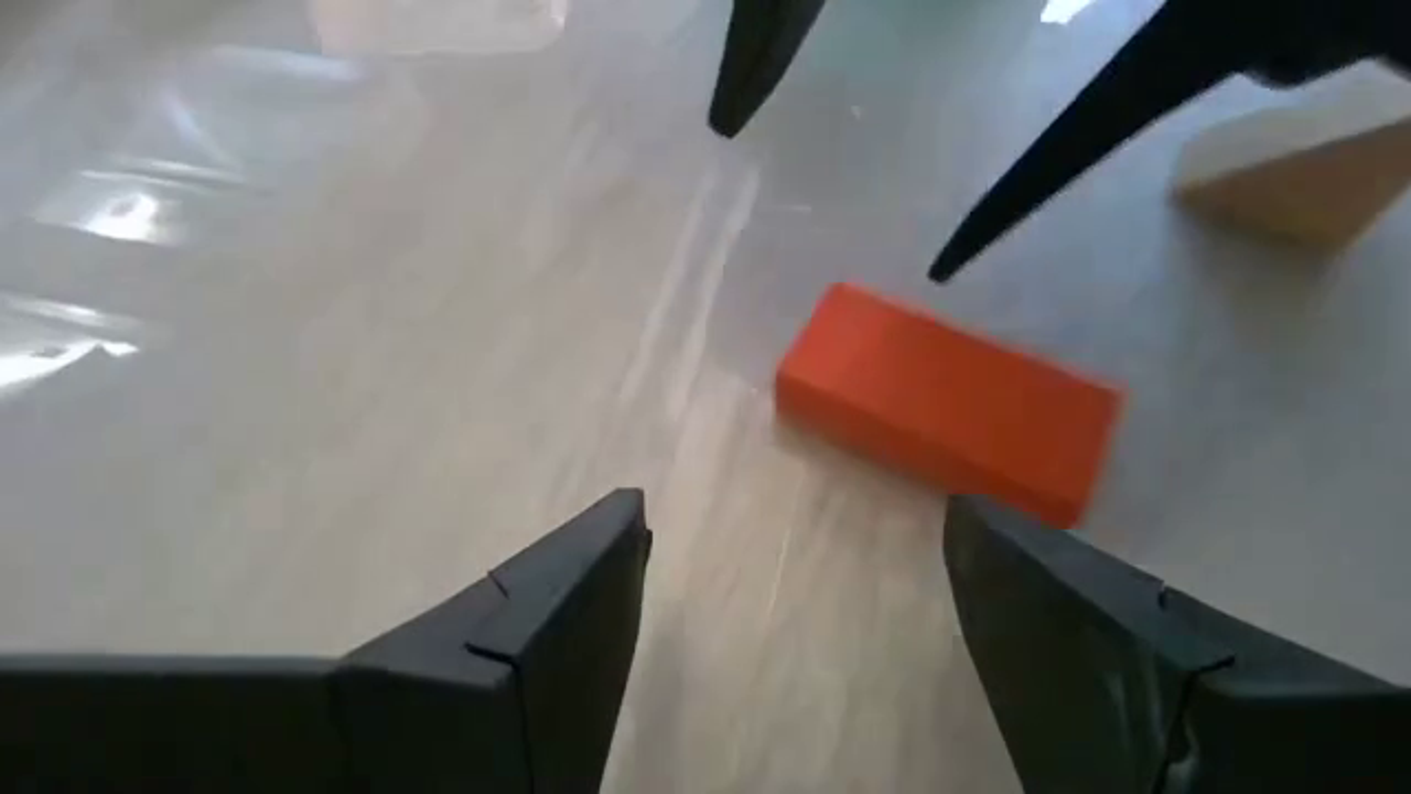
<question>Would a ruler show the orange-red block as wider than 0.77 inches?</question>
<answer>Yes</answer>
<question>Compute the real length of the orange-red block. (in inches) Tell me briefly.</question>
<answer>It measures roughly 2.4 inches.</answer>
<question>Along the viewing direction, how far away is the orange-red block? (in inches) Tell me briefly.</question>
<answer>The camera is 5.4 inches from the orange-red block.</answer>
